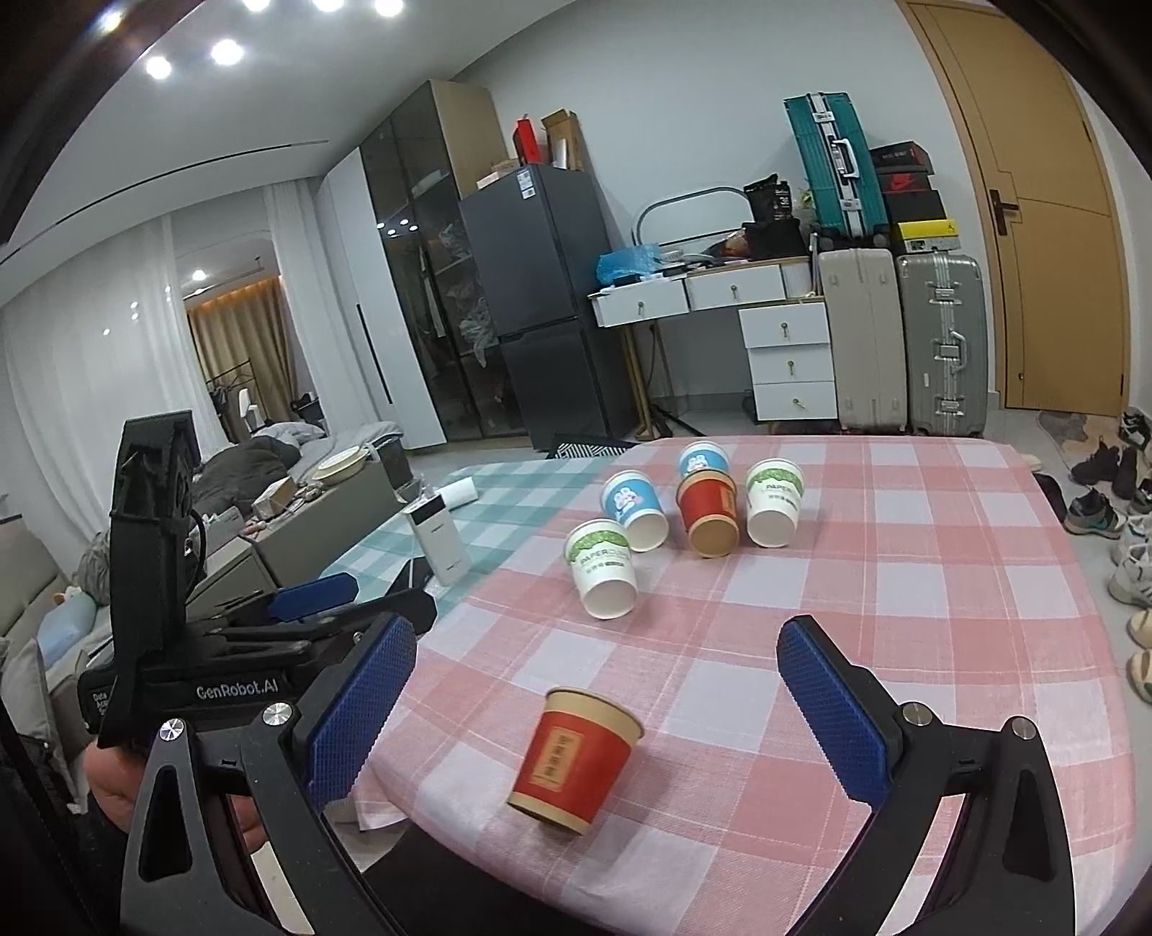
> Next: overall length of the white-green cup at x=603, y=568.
0.101 m
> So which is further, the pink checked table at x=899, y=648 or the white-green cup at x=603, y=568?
the white-green cup
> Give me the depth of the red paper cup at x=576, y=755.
0.219 m
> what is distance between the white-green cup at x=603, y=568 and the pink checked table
0.265 m
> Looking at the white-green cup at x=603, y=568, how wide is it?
0.060 m
